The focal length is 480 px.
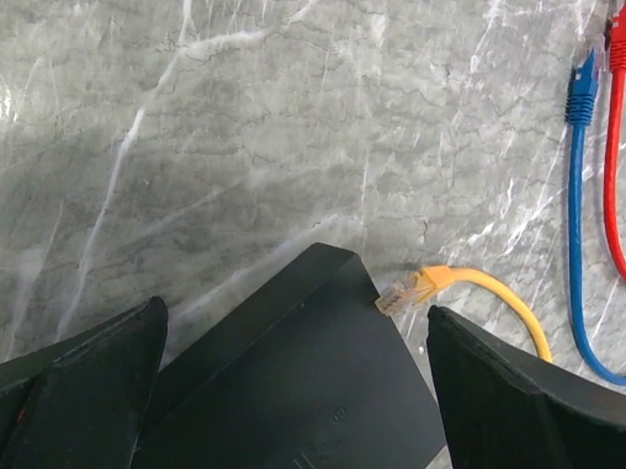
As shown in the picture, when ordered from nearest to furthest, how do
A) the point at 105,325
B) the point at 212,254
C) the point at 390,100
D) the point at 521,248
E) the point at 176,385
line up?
the point at 105,325 → the point at 176,385 → the point at 212,254 → the point at 390,100 → the point at 521,248

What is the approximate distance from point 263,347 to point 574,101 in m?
0.21

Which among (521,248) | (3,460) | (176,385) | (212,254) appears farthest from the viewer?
(521,248)

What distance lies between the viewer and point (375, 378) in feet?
0.54

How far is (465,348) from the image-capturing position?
111mm

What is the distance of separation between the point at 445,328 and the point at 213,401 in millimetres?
67

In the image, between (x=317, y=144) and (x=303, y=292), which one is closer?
(x=303, y=292)

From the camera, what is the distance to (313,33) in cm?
16.9

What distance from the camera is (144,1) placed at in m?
0.14

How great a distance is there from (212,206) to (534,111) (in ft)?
0.56

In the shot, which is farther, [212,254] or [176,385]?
[212,254]

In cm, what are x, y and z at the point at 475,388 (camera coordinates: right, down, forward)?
(3.5, 3.4, 10.4)

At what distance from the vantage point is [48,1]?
0.418ft

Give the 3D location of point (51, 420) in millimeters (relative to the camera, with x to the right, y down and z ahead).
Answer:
(-48, 34, 85)

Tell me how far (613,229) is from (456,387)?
211mm

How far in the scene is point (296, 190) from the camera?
17.3cm

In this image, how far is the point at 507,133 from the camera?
22.8 centimetres

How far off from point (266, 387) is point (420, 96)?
0.13 meters

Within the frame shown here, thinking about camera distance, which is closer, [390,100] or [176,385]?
[176,385]

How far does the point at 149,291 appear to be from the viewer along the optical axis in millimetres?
150

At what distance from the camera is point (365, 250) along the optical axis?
0.19m

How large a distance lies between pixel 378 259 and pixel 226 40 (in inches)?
3.91

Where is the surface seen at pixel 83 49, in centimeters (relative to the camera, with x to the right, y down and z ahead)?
(-6.3, -5.0, 13.3)
